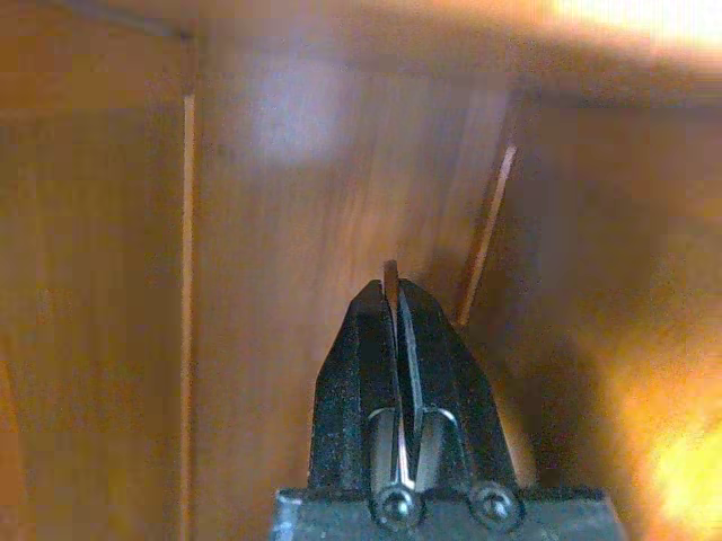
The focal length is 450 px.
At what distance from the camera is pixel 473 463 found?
66 mm

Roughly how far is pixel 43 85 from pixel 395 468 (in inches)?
3.81

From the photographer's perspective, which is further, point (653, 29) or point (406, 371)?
point (406, 371)

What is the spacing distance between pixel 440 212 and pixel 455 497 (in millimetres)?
102

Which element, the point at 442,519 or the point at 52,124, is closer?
the point at 442,519

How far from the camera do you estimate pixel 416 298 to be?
95 millimetres

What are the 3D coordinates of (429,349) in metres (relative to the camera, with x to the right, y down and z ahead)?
(0.013, 0.014, 0.079)

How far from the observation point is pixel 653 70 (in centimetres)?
6.4

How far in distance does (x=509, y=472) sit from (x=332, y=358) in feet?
0.111

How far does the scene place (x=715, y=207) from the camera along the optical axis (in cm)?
7.7

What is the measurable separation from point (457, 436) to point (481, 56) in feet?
0.205

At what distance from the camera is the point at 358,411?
0.069 meters

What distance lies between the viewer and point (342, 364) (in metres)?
0.078

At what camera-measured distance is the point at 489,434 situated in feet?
0.226

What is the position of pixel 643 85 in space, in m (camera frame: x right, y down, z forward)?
(0.048, -0.031, 0.074)

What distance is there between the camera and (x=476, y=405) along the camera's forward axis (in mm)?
72

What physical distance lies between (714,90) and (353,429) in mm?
75

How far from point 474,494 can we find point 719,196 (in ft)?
0.215

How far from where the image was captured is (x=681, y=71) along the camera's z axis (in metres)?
0.061

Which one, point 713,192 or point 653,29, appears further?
point 713,192

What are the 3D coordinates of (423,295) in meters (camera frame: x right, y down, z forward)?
(0.015, 0.006, 0.098)
